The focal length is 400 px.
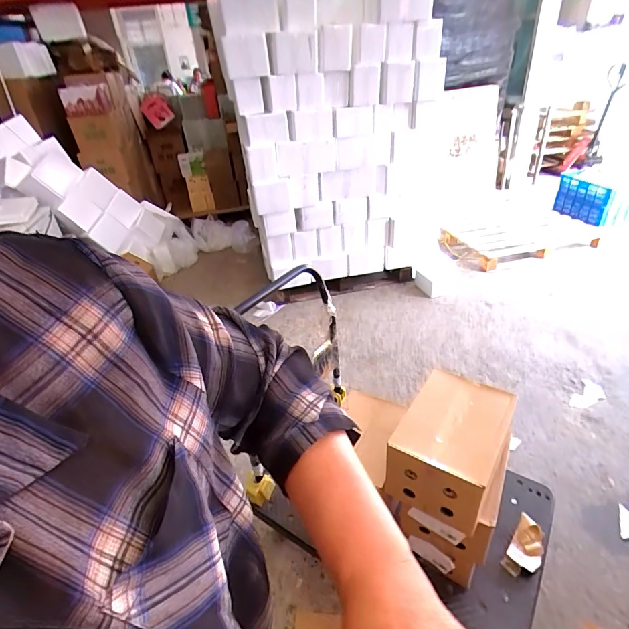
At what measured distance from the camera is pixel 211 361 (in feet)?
1.013

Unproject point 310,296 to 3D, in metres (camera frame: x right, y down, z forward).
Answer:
(-0.030, -0.123, 2.770)

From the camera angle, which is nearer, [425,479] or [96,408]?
[96,408]

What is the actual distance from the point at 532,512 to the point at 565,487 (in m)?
0.412

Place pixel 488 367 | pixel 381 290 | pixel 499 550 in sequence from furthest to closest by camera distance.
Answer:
1. pixel 381 290
2. pixel 488 367
3. pixel 499 550

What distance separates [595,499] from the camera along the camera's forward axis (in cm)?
143.9

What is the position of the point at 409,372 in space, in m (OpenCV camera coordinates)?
(0.507, 0.308, 2.119)

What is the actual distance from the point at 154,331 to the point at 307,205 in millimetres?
2240

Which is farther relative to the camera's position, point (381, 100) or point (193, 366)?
point (381, 100)

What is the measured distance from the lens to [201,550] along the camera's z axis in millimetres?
238

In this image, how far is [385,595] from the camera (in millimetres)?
259

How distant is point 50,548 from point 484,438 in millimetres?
828

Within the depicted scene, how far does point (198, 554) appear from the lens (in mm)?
235

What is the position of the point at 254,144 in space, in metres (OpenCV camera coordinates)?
(-0.334, -0.950, 2.222)

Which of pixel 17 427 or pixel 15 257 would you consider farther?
pixel 15 257

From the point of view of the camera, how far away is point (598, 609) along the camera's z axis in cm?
118.5

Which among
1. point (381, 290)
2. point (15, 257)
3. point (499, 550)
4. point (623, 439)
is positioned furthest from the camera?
point (381, 290)

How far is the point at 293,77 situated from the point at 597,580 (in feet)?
7.880

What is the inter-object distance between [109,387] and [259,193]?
7.424 feet

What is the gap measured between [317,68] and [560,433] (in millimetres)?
2086

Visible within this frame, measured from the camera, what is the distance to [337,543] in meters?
0.290

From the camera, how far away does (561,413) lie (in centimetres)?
178.6

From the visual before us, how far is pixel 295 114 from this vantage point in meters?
2.252
